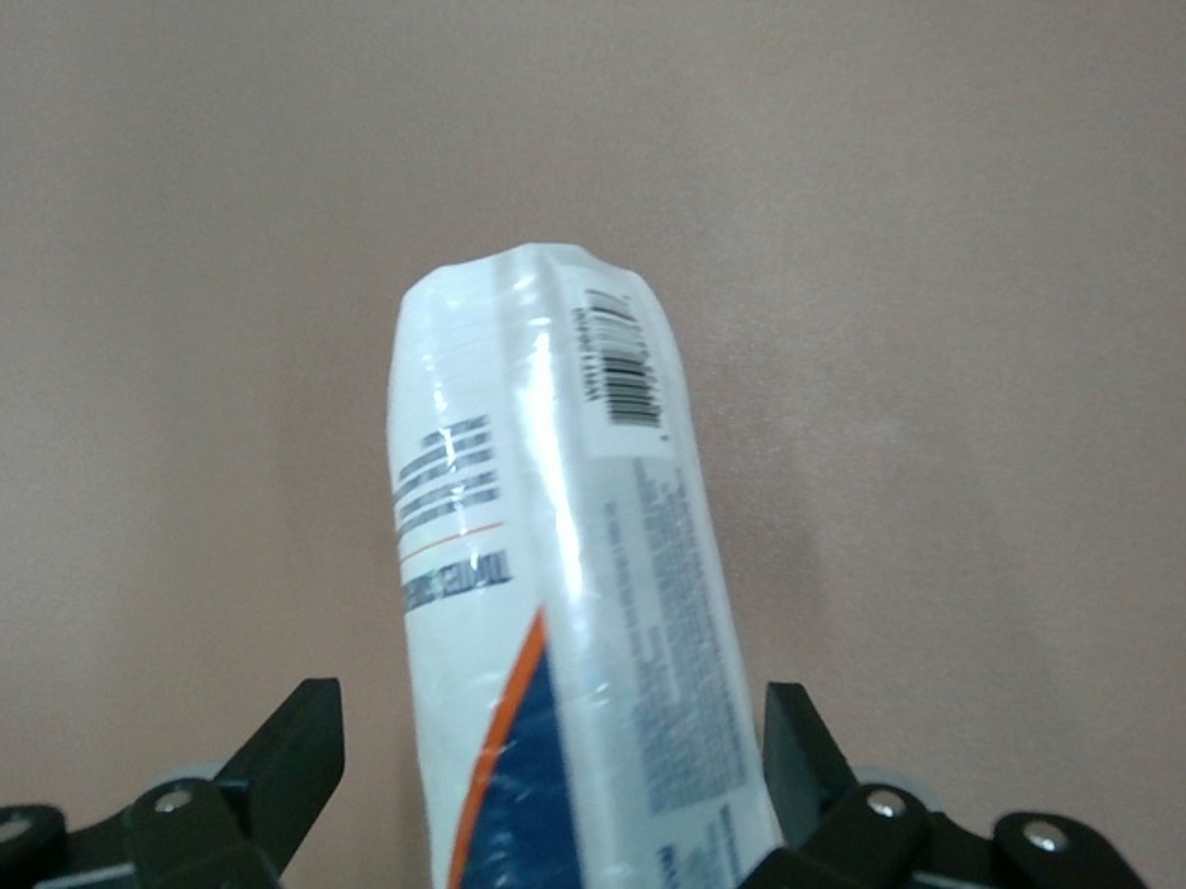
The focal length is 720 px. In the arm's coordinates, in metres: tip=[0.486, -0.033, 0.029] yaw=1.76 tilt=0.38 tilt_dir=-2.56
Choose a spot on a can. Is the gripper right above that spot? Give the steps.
Can: at (556, 554)
Where the gripper would land: (553, 723)
Offset right in the picture ≈ 0.010 m
Offset up in the picture ≈ 0.033 m
Picture right, in the arm's axes = (cos(yaw), sin(yaw)) = (cos(1.76), sin(1.76)) = (-0.188, 0.982)
Picture up, in the arm's axes = (-sin(yaw), cos(yaw)) = (-0.982, -0.188)
Move = offset right × picture right + offset up × picture up = 0.010 × (-0.188, 0.982) + 0.033 × (-0.982, -0.188) = (-0.034, 0.004) m
Target = tip + move = (0.486, -0.033) + (-0.034, 0.004) = (0.452, -0.029) m
Distance to move = √((-0.034)² + 0.004²) = 0.034 m
Lined up (within 0.02 m)? 0.034 ≥ 0.02, so no
